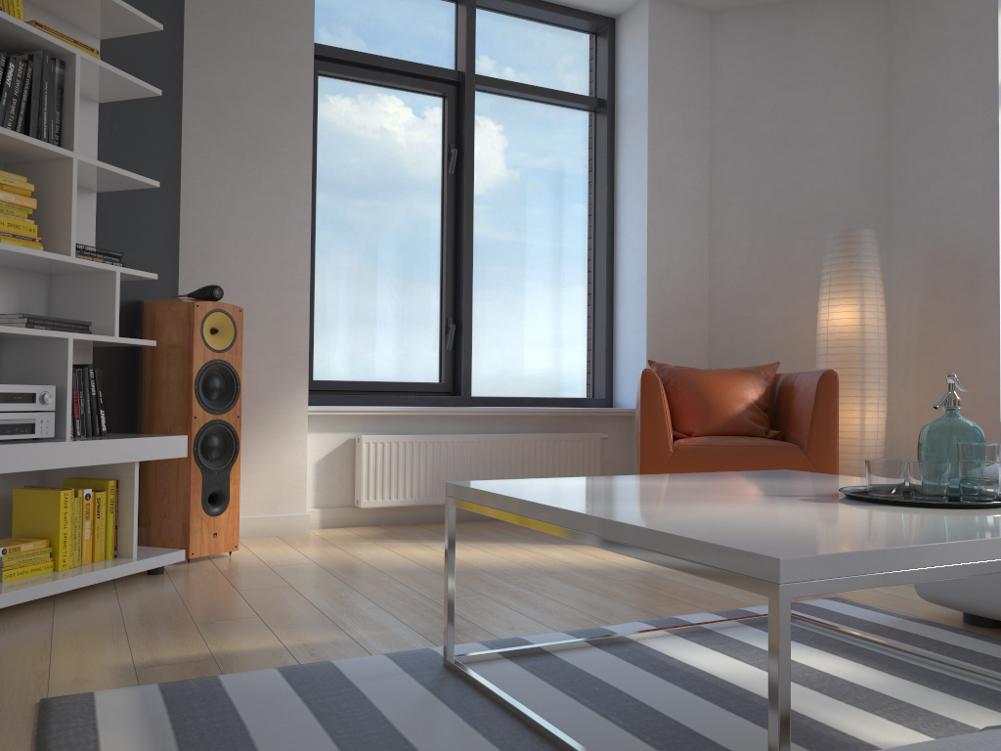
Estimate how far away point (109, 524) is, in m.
3.010
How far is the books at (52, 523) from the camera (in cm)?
285.7
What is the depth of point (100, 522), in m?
2.982
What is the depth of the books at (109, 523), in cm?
305.2
